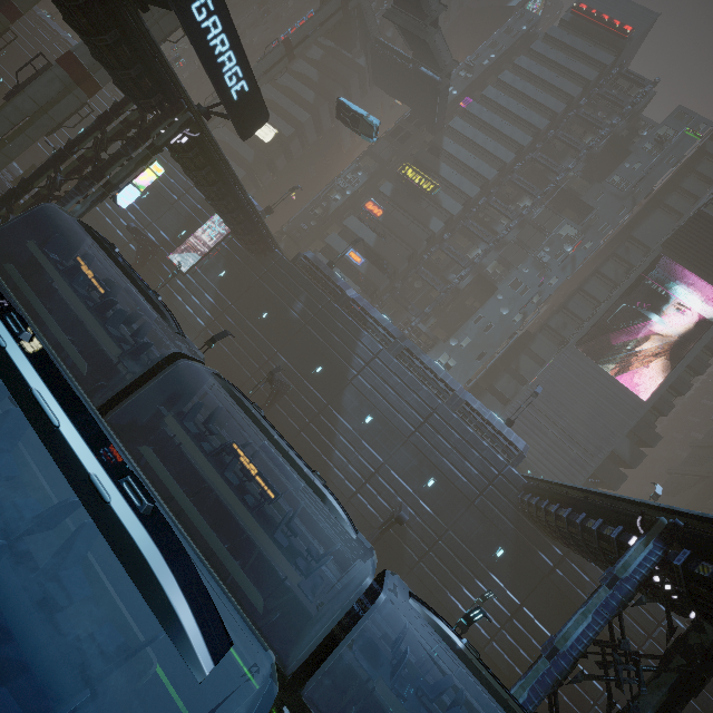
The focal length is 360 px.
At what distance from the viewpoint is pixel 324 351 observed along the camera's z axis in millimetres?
28000

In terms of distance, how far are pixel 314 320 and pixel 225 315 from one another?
7.65 m

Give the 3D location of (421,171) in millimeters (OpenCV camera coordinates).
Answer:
(7787, -22162, 42594)

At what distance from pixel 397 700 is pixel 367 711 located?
299 cm

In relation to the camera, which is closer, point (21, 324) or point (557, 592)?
point (21, 324)

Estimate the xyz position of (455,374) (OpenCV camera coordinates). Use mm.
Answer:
(10760, 2006, 38906)

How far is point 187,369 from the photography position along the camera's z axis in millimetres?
10969

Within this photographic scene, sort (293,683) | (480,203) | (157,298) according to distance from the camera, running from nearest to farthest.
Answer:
(293,683)
(157,298)
(480,203)

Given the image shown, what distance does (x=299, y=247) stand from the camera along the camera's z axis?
4503 centimetres

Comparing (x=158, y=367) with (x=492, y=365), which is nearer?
(x=158, y=367)

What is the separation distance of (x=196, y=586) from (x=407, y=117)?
180 ft

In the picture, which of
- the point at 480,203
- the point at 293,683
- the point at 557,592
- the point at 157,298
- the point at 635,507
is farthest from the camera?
the point at 480,203

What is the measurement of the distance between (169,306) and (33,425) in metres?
30.3

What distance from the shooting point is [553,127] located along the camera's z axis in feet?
140

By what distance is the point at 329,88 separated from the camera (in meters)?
49.5

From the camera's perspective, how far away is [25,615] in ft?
13.3

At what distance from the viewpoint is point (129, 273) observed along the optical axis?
1223 centimetres

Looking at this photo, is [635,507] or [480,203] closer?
[635,507]

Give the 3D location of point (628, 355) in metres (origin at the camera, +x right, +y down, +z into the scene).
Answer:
(41.19, -0.08, 53.91)

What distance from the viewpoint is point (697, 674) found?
10.1 meters

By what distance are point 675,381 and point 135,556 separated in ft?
162

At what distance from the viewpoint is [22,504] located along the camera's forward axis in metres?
4.61

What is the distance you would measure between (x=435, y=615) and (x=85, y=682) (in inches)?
296
